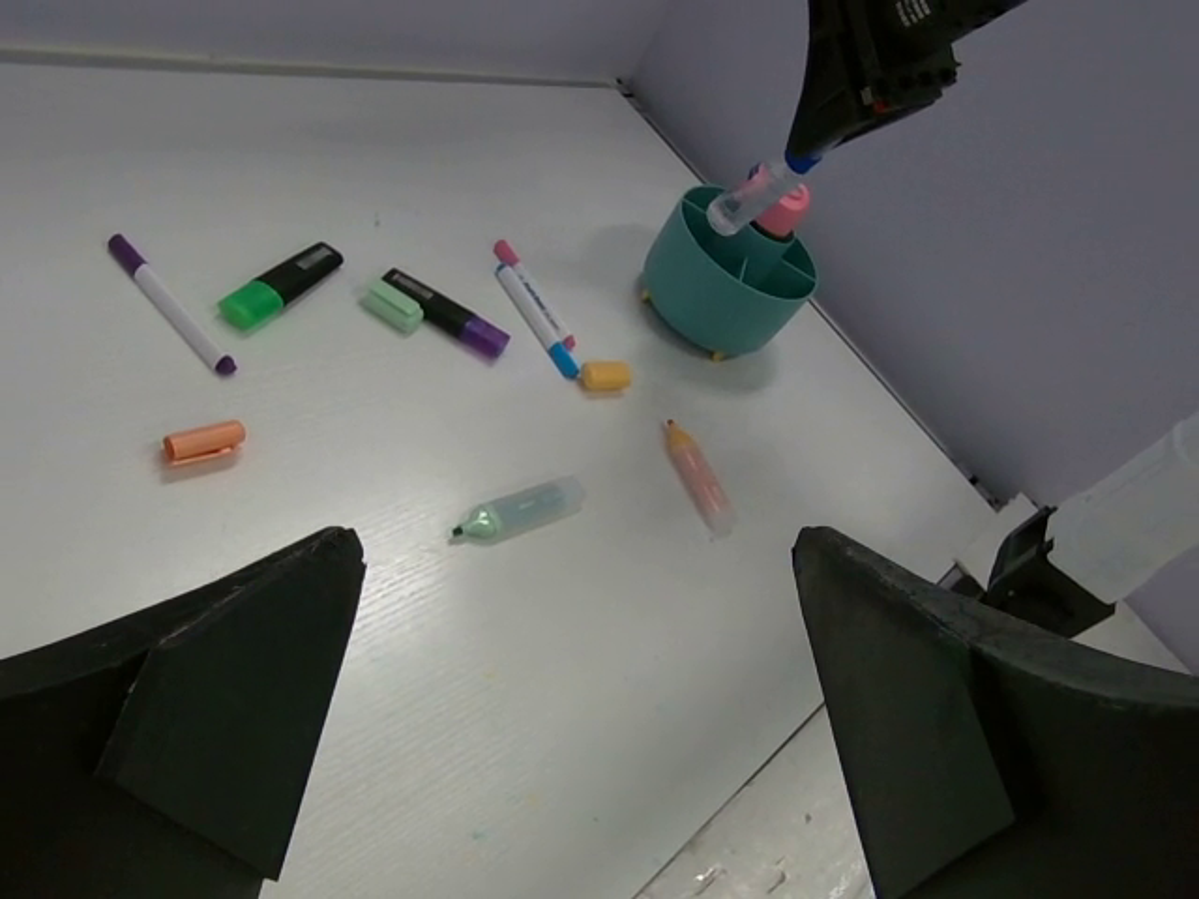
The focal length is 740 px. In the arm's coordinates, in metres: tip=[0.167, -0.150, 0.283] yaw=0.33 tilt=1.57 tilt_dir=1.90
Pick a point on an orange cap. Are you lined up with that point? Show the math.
Orange cap: pixel (210, 441)
Going straight down, the gripper lands at: (345, 828)
Gap right in the picture ~ -0.117 m
Gap up in the picture ~ 0.183 m
Picture right, in the arm's axes = (cos(yaw), sin(yaw)) = (cos(0.33), sin(0.33)) = (0.946, 0.324)
Picture up, in the arm's axes = (-sin(yaw), cos(yaw)) = (-0.324, 0.946)
Move = gap right * picture right + gap up * picture up = -0.117 * (0.946, 0.324) + 0.183 * (-0.324, 0.946) = (-0.170, 0.135) m
New position = tip + move = (0.167, -0.150) + (-0.170, 0.135) = (-0.003, -0.015) m
Length of the move = sqrt((-0.170)**2 + 0.135**2) = 0.217 m
Lined up (within 0.02 m)? 0.217 >= 0.02, so no
